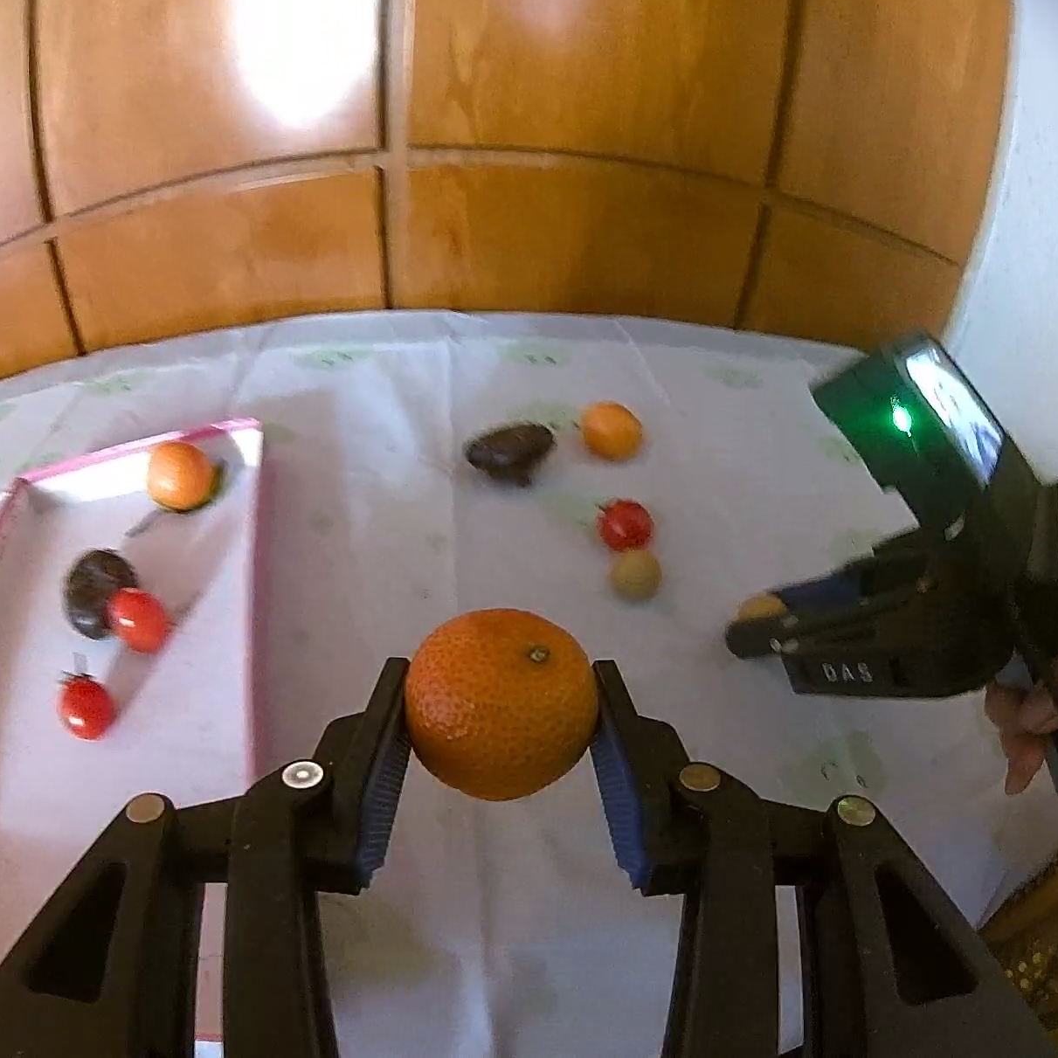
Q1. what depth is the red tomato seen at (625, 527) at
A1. 266 mm or so.

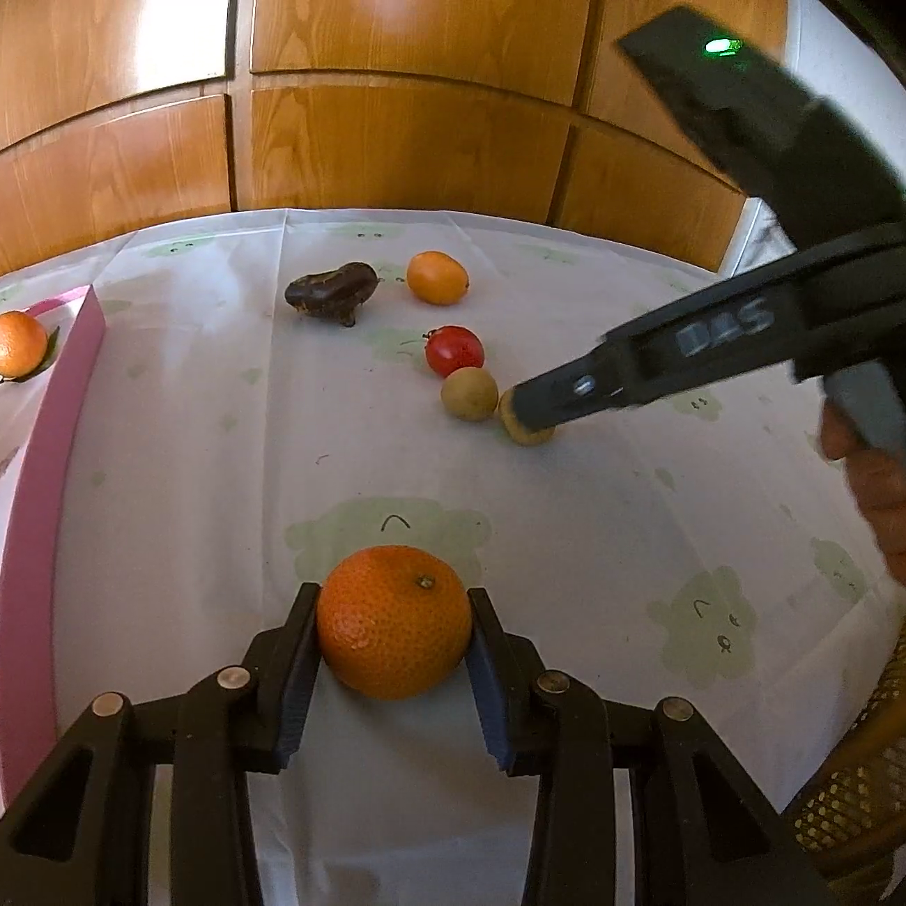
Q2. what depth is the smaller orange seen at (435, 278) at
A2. 238 mm or so.

